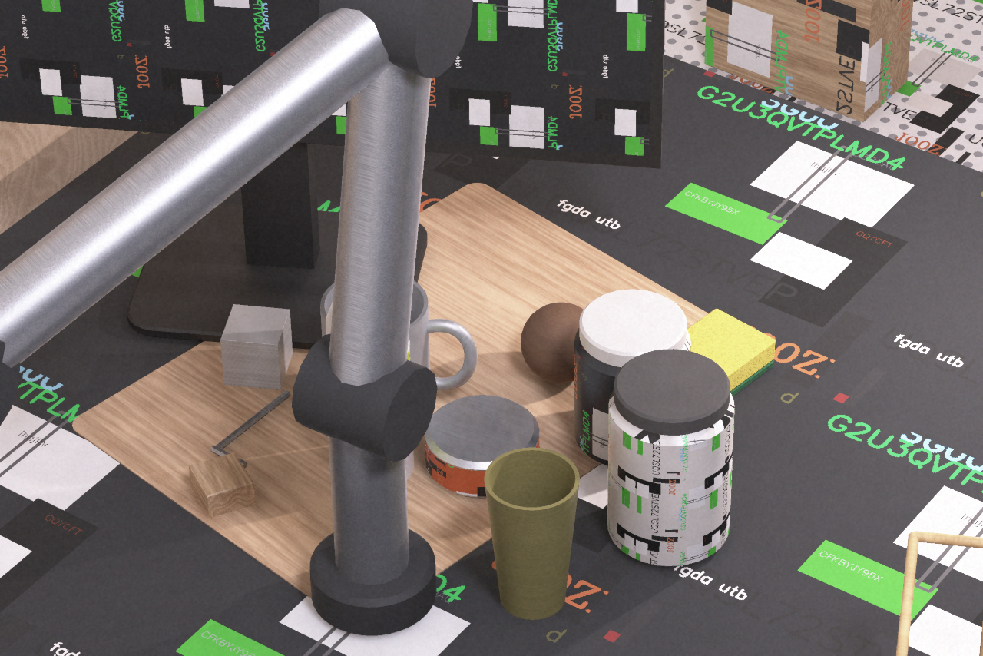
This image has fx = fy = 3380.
Measure the straight-line distance from the cup at (532, 528) to the ball at (551, 341). Give it in m.
Answer: ~0.26m
Depth estimate for the can at (474, 440), please. Give it in m.
Answer: ~2.49m
Is the separation between the cup at (532, 528) and the camera under 1m? (Y/N)
Answer: N
depth from camera for the ball at (551, 341)
Give it in m.
Answer: ~2.55m
What is the direct line distance between the cube at (256, 346) and the can at (474, 440)? Give it in m.
Answer: ~0.20m
What's the distance to the spot at (305, 146) from the camera position? Give it in m.
Answer: ~2.62m
Order the spot at (316, 136) and the spot at (304, 59) by distance to the camera: which is closest?
Answer: the spot at (304, 59)
